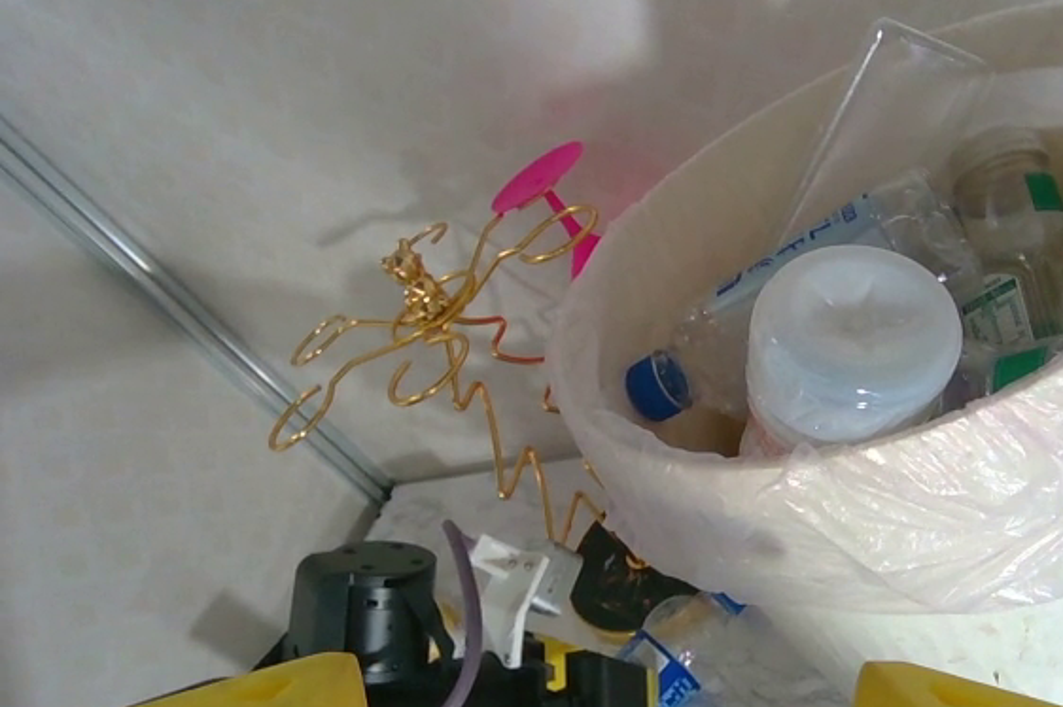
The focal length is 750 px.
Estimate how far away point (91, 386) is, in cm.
76.7
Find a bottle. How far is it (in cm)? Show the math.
Pixel: (855, 341)
Opposite edges: (749, 346), (956, 363)
Size in the image = sqrt((956 - 749)^2 + (363 - 346)^2) = 208 px
Real size: about 5.3 cm
Distance from the camera = focal length * real size / size in the image = 750 * 5.3 / 208 = 19.1 cm
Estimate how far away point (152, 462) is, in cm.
80.3
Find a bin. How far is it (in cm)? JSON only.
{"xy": [1014, 545], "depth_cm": 21.7}
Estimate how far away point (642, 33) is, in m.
0.464
